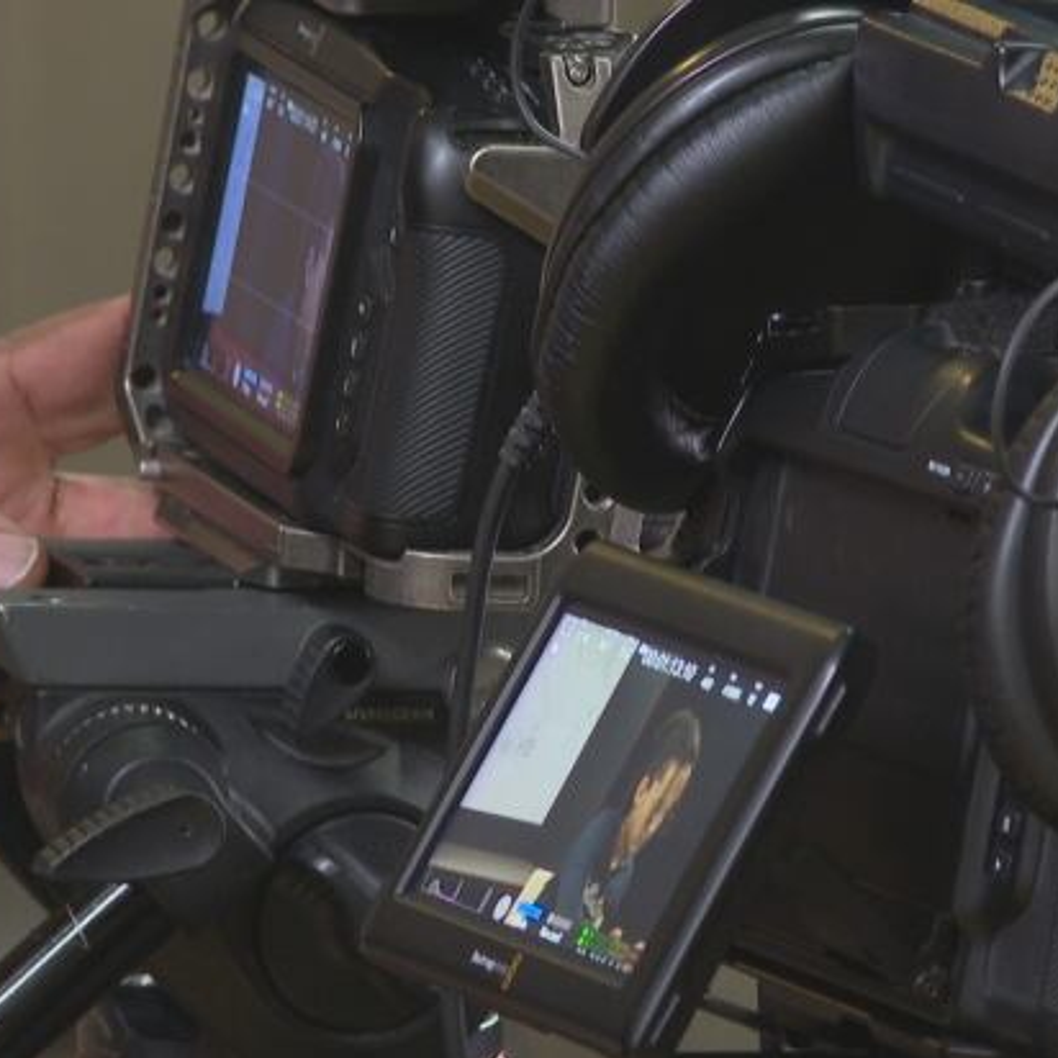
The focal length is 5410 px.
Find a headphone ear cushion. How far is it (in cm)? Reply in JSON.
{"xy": [1007, 648], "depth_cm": 86.4}
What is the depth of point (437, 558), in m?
1.301
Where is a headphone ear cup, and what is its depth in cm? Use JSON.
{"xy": [704, 252], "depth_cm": 98.8}
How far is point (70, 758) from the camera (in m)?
1.277
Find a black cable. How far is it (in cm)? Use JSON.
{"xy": [468, 663], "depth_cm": 110.2}
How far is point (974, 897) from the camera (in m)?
0.936
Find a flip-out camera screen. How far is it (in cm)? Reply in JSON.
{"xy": [615, 805], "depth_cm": 95.5}
